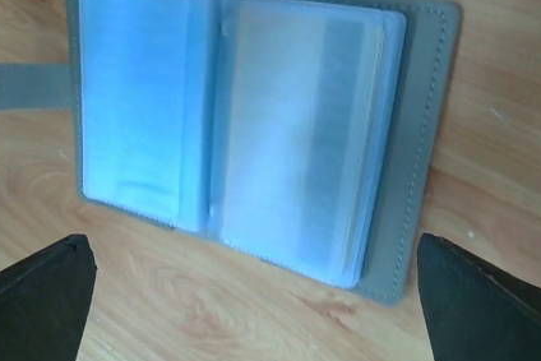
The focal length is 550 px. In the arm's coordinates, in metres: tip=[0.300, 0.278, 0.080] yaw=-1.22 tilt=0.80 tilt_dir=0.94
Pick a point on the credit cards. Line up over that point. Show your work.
Credit cards: pixel (300, 135)
Going straight down, the gripper lands at: (313, 203)
Error right in the image ≈ -0.004 m
Error up in the image ≈ 0.024 m
Image right, in the arm's axes = (cos(yaw), sin(yaw)) = (cos(-1.22), sin(-1.22)) = (0.344, -0.939)
Image up, in the arm's axes = (-sin(yaw), cos(yaw)) = (0.939, 0.344)
Move = error right * image right + error up * image up = -0.004 * (0.344, -0.939) + 0.024 * (0.939, 0.344) = (0.021, 0.012) m
Goal = tip + move = (0.300, 0.278) + (0.021, 0.012) = (0.321, 0.290) m
Length of the move = sqrt(0.021^2 + 0.012^2) = 0.024 m
Lined up before the move (within 0.02 m)? 0.024 >= 0.02, so no
